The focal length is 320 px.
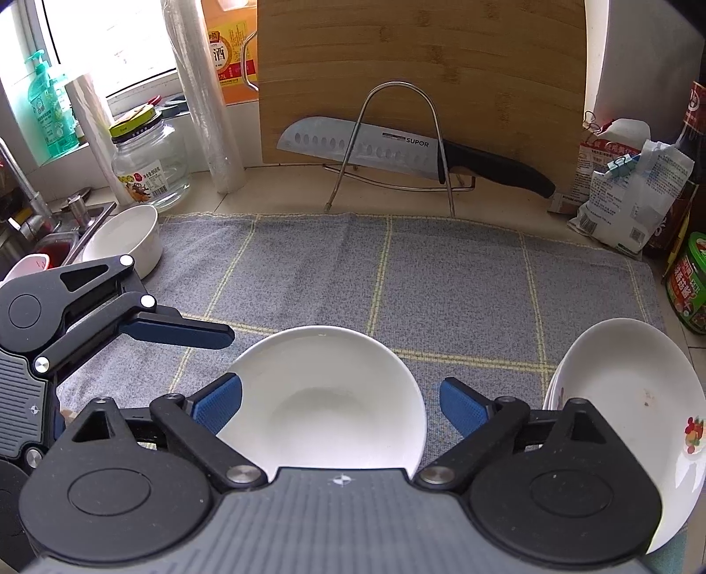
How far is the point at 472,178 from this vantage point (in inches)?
12.25

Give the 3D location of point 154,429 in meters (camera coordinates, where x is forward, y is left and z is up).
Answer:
(0.076, 0.053, -0.036)

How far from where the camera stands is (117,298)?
127 millimetres

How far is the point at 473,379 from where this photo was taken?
22.9 cm

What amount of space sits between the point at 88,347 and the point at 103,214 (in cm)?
48.0

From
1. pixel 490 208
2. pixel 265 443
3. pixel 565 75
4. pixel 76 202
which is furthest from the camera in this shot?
pixel 76 202

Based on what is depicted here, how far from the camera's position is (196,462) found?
59 mm

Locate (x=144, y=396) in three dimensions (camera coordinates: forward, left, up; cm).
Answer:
(24.3, 17.5, -8.3)

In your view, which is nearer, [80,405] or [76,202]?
[80,405]

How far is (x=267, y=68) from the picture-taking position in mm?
284

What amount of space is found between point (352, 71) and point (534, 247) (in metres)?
0.264

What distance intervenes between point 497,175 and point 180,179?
1.374 feet

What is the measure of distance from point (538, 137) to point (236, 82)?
1.246ft

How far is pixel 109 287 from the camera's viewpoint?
5.15 inches

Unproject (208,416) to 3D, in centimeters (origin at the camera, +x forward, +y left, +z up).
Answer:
(9.9, 4.6, -3.8)

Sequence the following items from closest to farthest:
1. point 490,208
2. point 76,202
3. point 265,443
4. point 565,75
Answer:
point 265,443, point 565,75, point 490,208, point 76,202

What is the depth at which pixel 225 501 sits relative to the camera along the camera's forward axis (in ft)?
0.154

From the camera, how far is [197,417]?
0.302ft

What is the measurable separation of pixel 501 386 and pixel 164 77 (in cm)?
70.7

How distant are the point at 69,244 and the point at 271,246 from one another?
423 millimetres

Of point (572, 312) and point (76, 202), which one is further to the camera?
point (76, 202)

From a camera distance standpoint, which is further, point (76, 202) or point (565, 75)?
point (76, 202)

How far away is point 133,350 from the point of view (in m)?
0.272
